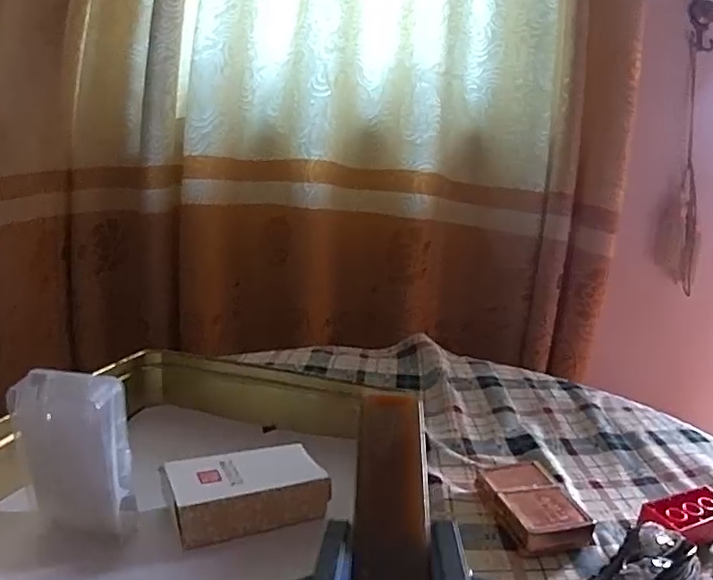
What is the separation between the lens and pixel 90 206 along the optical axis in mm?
723

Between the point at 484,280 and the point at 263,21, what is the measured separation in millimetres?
494

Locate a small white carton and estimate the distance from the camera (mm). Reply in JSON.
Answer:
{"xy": [244, 495], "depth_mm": 233}

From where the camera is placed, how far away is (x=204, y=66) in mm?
679

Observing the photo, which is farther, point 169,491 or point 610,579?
point 169,491

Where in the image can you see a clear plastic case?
(74, 450)

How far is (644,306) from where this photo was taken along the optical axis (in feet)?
2.95

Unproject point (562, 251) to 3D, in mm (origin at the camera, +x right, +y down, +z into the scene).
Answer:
(283, -60, 725)

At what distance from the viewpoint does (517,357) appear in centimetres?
77.2

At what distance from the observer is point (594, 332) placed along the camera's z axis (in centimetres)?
74.2

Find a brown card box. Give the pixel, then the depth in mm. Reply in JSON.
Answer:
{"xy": [530, 504], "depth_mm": 267}

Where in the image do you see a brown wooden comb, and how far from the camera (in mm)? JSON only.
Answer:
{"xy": [391, 549], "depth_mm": 101}

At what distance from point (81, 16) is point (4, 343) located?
47.3 centimetres

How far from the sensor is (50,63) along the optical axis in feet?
2.08

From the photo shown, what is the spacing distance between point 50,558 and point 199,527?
7.4cm

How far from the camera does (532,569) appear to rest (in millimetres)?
236

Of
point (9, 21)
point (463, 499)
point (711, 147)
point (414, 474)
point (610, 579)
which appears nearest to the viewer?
point (414, 474)

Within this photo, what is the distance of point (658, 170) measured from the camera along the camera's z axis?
33.82 inches

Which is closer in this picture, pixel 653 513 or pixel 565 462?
pixel 653 513

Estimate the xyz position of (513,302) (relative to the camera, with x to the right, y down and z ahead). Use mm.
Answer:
(225, 15, 767)

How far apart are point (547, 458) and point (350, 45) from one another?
0.60 metres
